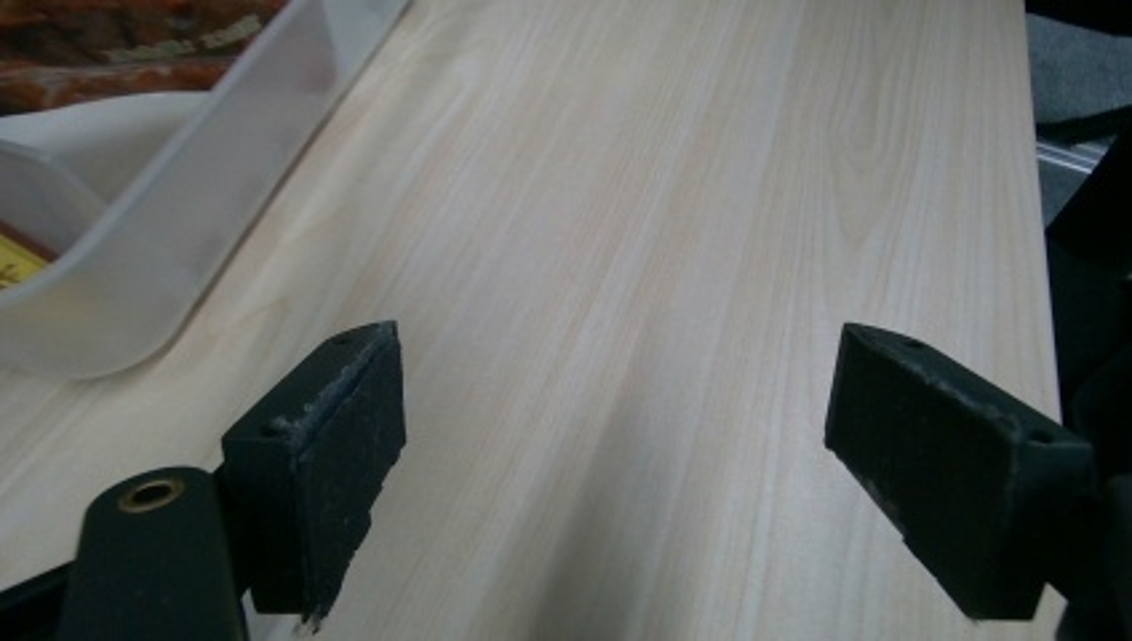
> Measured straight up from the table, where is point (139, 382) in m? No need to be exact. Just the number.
0.00
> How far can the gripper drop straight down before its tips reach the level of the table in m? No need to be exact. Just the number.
0.06
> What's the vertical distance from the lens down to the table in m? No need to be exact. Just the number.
0.16
